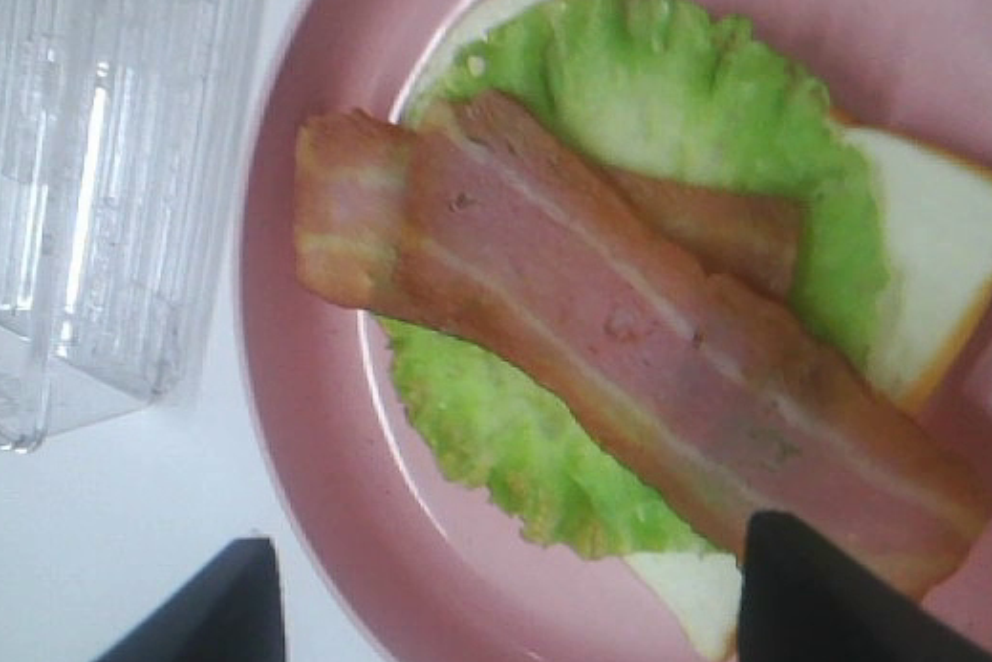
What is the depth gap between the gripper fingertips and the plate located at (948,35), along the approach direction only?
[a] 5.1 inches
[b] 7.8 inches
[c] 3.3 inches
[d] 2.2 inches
[c] 3.3 inches
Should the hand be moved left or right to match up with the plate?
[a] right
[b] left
[a] right
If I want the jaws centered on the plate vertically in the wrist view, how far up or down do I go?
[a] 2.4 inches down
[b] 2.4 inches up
[b] 2.4 inches up
